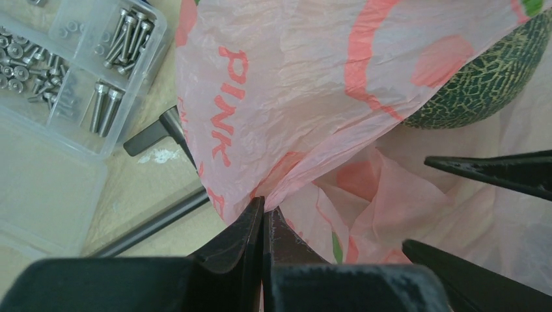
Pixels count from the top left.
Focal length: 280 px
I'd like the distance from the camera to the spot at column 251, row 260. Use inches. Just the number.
3.3
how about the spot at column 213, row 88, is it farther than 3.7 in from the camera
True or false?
true
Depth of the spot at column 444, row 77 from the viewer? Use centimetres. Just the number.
10.4
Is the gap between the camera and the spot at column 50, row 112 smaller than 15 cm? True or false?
false
